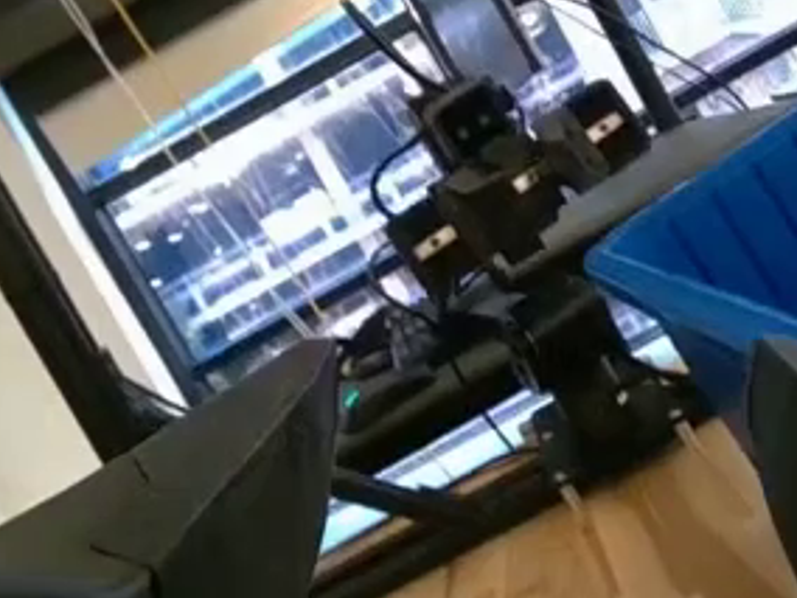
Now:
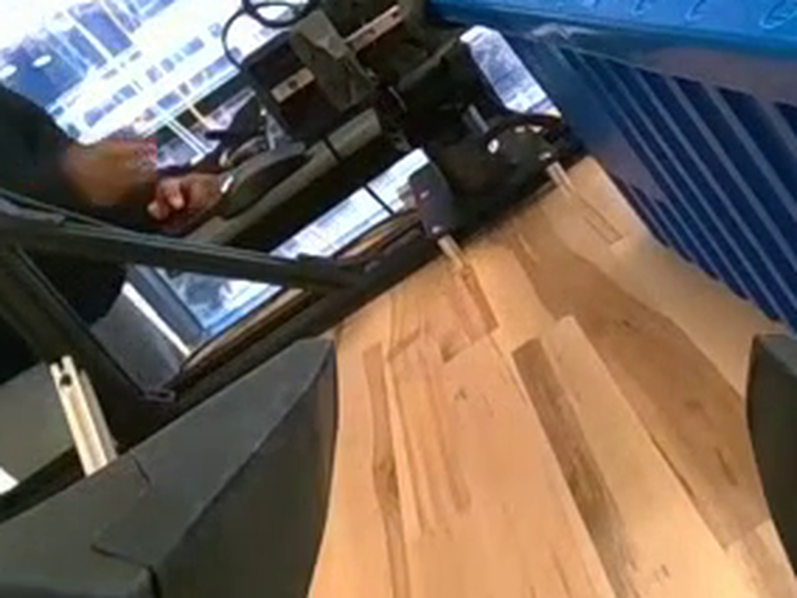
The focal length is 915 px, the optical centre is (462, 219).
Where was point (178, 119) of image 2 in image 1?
[296, 311]
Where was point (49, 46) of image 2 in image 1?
[183, 224]
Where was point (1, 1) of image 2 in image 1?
[152, 185]
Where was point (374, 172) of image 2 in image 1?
[496, 399]
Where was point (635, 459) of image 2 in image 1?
out of view
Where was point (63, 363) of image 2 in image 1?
hidden
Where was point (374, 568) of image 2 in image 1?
out of view
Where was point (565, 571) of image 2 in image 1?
out of view
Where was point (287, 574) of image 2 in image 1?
on the gripper
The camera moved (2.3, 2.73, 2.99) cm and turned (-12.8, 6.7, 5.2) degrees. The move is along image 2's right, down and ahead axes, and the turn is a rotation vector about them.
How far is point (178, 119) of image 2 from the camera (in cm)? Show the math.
Same point in image 1: (296, 311)
Lens distortion: small
Without the rotation = (296, 311) rotated by (12.8, -6.7, -5.2) degrees = (182, 126)
Parallax in y = 126 - 119 = 7 px, too small to triangulate
Estimated depth ~ 380.3 cm
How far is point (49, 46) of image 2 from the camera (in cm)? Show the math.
Same point in image 1: (183, 224)
Lens distortion: small
Without the rotation = (183, 224) rotated by (12.8, -6.7, -5.2) degrees = (45, 44)
Parallax in x = 45 - 49 = -4 px, too small to triangulate
Estimated depth ~ 369.1 cm
